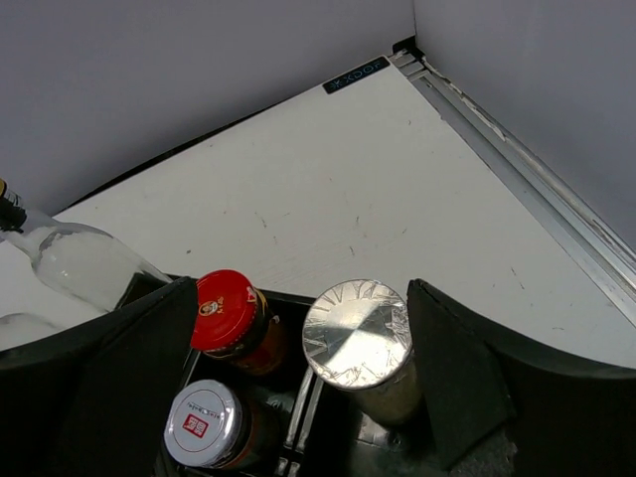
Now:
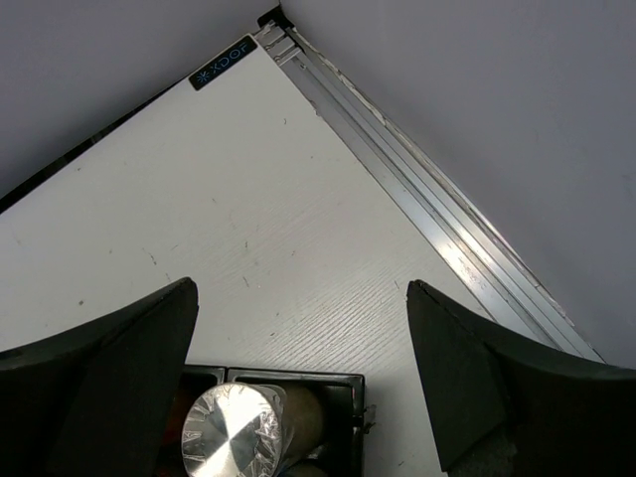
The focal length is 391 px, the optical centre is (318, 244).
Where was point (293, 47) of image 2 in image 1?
[422, 69]
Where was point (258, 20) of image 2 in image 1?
[393, 46]
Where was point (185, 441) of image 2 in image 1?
[307, 326]
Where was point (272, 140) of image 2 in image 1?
[395, 136]
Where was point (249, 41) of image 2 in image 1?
[383, 60]
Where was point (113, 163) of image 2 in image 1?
[242, 143]
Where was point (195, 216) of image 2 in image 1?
[310, 191]
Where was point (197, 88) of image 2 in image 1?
[329, 92]
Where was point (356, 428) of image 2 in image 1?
hidden
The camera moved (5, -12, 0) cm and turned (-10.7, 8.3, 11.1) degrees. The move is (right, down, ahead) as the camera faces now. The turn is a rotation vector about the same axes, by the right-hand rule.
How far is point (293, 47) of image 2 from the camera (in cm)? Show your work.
Same point in image 1: (422, 69)
Lens distortion: small
Without the rotation = (422, 69) rotated by (10.7, -8.3, -11.1) degrees = (326, -36)
Parallax in y = -36 − 47 = -83 px
Pixels from centre = -36 − 244 = -280 px
Depth = (focal length × move down − pixels from centre × move ahead) ÷ parallax = (391 × (-12) − (-280) × 0) ÷ (-83) = (-4692 − 0) ÷ (-83) = -4692 ÷ (-83) = 56.5 cm
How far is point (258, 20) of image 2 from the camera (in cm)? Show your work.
Same point in image 1: (393, 46)
Lens distortion: small
Without the rotation = (393, 46) rotated by (10.7, -8.3, -11.1) degrees = (290, -60)
Parallax in y = -60 − 20 = -80 px
Pixels from centre = -60 − 244 = -304 px
Depth = (focal length × move down − pixels from centre × move ahead) ÷ parallax = (391 × (-12) − (-304) × 0) ÷ (-80) = (-4692 − 0) ÷ (-80) = -4692 ÷ (-80) = 58.6 cm
